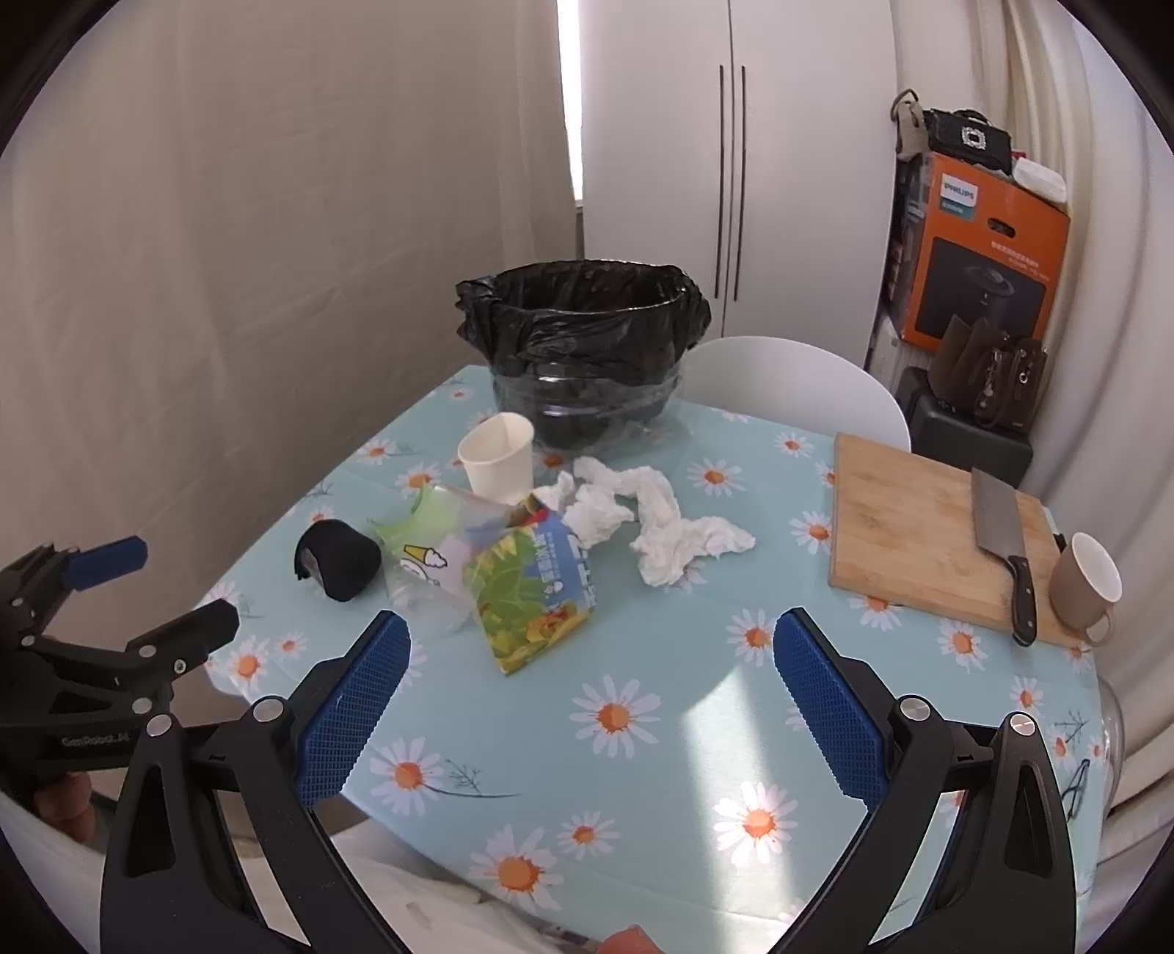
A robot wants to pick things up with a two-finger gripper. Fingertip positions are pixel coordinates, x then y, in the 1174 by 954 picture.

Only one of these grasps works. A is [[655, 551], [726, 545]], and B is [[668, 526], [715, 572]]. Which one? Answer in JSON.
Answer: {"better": "B", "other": "too_narrow"}

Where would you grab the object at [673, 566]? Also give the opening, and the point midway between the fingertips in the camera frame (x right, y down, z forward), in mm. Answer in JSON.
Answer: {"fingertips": [[640, 531], [674, 606]], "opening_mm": 89, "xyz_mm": [62, 69, 389]}

